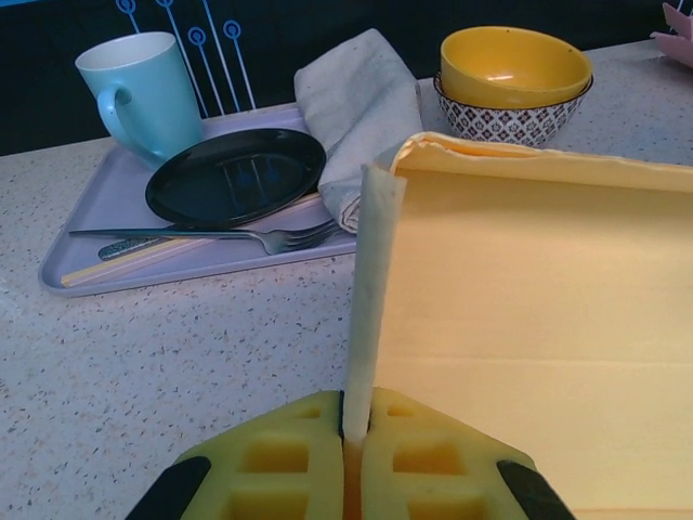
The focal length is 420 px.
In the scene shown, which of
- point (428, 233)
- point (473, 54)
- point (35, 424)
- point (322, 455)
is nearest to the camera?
point (322, 455)

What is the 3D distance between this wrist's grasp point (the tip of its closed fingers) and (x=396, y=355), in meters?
0.02

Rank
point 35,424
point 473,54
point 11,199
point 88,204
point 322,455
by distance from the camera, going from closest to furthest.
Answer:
point 322,455 < point 35,424 < point 473,54 < point 88,204 < point 11,199

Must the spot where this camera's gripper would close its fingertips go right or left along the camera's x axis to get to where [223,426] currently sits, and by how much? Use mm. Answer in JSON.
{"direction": "left", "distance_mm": 66}

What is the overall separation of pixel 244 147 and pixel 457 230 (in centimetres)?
31.9

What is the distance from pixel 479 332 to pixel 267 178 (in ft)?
0.90

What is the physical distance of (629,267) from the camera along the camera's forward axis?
11.2cm

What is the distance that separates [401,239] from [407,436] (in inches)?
1.99

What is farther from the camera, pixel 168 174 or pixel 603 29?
pixel 603 29

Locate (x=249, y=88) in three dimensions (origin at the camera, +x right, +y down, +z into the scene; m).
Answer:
(-0.109, -0.193, 0.473)

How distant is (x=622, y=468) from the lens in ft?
0.40

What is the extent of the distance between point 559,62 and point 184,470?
1.265ft

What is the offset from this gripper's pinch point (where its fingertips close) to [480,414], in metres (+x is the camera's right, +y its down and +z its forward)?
(0.036, 0.009, 0.023)

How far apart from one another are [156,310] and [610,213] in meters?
0.27

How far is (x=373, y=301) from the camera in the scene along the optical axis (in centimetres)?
6.3

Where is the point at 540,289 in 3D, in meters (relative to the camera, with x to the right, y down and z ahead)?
(0.052, 0.008, 0.112)

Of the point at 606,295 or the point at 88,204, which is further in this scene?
the point at 88,204

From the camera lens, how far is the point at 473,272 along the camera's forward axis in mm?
110

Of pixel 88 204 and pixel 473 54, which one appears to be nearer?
pixel 473 54

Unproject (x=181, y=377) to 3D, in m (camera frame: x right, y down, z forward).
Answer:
(-0.096, 0.069, 0.244)

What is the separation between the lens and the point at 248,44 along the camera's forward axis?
17.46 inches

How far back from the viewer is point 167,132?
369 millimetres

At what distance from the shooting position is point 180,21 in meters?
0.42

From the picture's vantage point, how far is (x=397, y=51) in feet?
1.54

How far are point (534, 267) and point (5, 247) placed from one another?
1.378 feet

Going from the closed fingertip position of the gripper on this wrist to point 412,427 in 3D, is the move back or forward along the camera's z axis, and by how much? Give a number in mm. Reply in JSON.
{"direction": "back", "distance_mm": 21}

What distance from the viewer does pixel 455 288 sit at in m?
0.11
